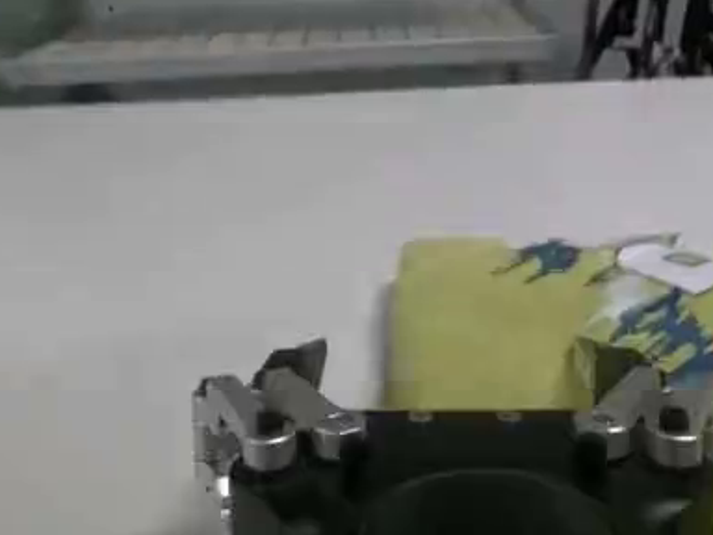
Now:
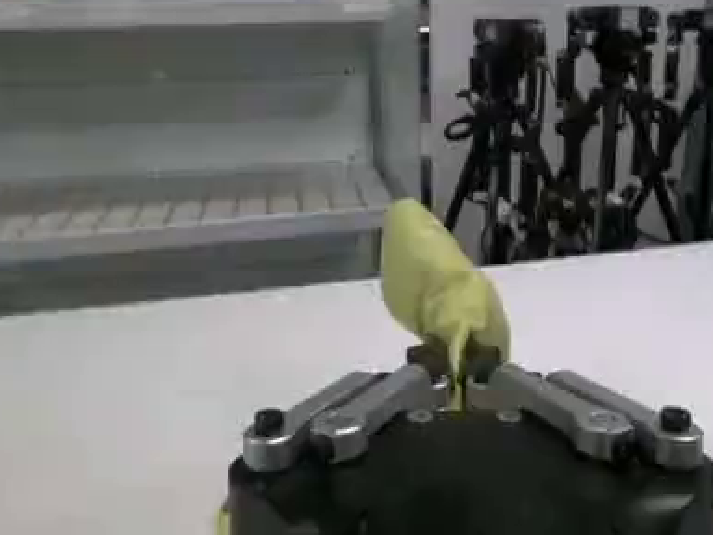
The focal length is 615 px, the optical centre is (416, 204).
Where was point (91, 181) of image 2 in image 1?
[220, 11]
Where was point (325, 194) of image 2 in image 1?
[462, 25]
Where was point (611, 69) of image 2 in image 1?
out of view
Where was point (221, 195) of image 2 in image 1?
[353, 24]
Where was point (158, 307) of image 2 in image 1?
[340, 98]
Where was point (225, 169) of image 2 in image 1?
[352, 3]
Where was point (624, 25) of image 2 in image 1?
out of view
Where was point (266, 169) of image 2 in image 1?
[395, 4]
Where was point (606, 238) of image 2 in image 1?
out of view
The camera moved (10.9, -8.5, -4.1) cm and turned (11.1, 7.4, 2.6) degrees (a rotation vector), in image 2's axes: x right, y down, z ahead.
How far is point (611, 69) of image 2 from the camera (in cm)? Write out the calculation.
Match in image 1: out of view, so can't triangulate
Depth by eye ≈ 134.3 cm
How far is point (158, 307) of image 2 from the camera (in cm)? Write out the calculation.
Match in image 1: (340, 98)
Lens distortion: small
With the camera's turn undone = (340, 98) rotated by (-11.1, -7.4, -2.6) degrees = (257, 223)
Parallax in x = 257 - 158 = 99 px
Pixels from centre = 257 - 416 = -159 px
Depth = (focal length × move right - pixels from centre × move ahead) / parallax = (615 × 10.9 - (-159) × (-4.1)) / 99 = (6703.5 - 651.9) / 99 = 6051.6 / 99 = 61.1 cm
